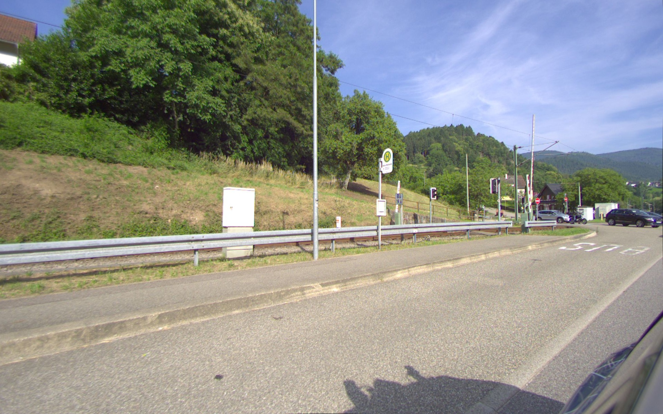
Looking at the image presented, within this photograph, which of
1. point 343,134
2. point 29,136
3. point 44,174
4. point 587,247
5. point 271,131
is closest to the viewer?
point 587,247

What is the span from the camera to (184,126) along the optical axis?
26.4 meters

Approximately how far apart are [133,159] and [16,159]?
4.85m

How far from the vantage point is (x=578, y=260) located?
971 centimetres

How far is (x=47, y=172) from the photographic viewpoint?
14.5 metres

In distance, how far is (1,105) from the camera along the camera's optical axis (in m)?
17.7

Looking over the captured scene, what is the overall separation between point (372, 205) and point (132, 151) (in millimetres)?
15781

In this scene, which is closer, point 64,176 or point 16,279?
point 16,279

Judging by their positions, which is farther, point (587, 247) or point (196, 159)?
point (196, 159)

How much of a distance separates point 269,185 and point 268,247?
10.7 meters

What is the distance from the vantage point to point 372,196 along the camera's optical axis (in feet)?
107

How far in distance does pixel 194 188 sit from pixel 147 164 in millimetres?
3018

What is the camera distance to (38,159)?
15.1 metres

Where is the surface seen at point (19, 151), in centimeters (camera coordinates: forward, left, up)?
(1512, 1358, 220)

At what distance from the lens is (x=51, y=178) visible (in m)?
14.4

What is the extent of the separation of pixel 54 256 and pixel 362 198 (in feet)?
84.8

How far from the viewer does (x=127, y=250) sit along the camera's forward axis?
6.37 metres

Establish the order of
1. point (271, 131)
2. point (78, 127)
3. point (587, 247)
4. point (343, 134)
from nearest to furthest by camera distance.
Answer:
point (587, 247), point (78, 127), point (271, 131), point (343, 134)

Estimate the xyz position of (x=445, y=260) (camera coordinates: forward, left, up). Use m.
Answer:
(8.78, -3.04, -1.41)

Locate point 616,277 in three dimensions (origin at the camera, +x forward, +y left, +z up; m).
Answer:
(7.33, -6.18, -1.54)

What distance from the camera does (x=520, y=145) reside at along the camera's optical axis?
106 ft

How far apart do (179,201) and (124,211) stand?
7.68 feet
